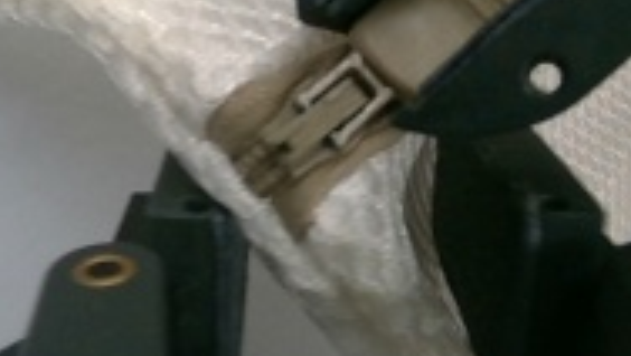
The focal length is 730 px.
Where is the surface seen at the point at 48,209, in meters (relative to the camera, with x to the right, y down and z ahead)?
(-0.044, 0.005, 0.119)

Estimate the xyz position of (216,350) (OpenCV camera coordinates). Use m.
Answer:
(-0.010, 0.016, 0.070)

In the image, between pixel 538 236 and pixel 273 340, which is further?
pixel 273 340

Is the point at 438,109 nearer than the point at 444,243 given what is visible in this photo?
Yes

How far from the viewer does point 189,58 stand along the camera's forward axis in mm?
74

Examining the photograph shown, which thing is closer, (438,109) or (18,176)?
(438,109)

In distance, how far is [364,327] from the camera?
79 mm

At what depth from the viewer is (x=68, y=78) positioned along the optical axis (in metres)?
0.132

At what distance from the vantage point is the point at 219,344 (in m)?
0.070

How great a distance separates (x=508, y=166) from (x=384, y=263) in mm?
16

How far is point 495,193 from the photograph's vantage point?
2.82 inches

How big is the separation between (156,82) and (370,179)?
0.025 metres

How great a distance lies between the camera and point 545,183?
0.230 ft

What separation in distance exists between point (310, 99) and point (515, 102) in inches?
0.96

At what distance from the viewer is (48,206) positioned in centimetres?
12.0

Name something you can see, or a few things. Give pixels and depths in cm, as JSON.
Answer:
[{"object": "zipper slider", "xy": [317, 119], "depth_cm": 7.3}]

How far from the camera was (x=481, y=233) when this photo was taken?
0.243ft
